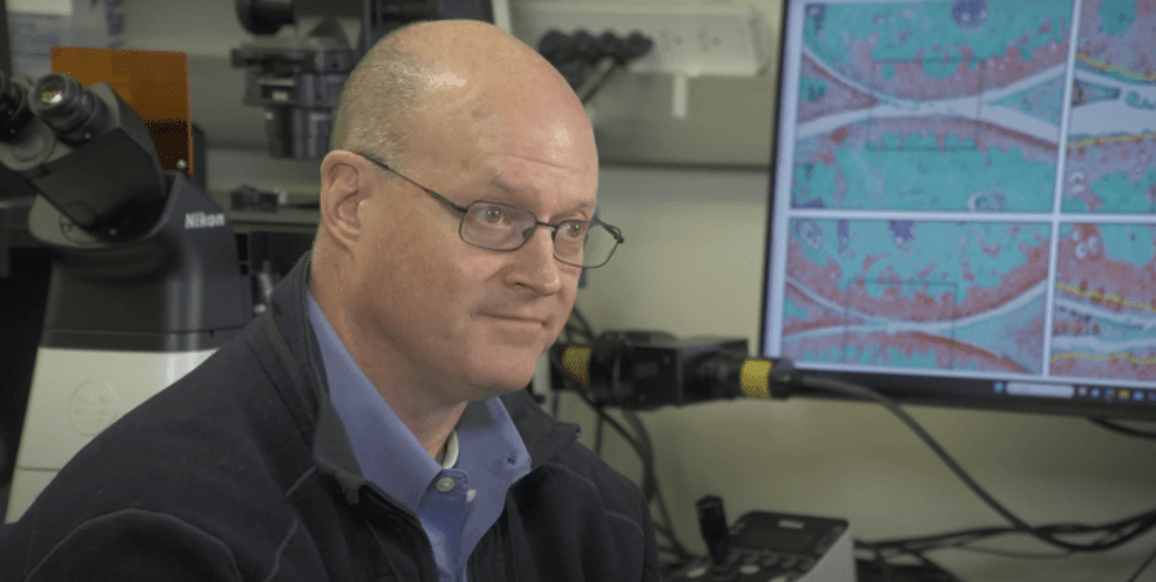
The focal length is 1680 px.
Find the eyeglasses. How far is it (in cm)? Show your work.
Location: (524, 225)
Edges: (357, 152), (613, 251)
Apparent span = √((613 - 357)² + (251 - 152)²) = 274 px
Actual span ≈ 16.3 cm
Depth = focal length × actual span / apparent span = 1680 × 16.3 / 274 = 99.9 cm
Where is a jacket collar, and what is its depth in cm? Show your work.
Location: (324, 413)
Edges: (268, 336), (547, 459)
Apparent span = √((547 - 268)² + (459 - 336)²) = 305 px
Actual span ≈ 18.4 cm
Depth = focal length × actual span / apparent span = 1680 × 18.4 / 305 = 101.4 cm
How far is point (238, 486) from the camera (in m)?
0.932
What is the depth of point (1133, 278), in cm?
129.8
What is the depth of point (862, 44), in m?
1.392
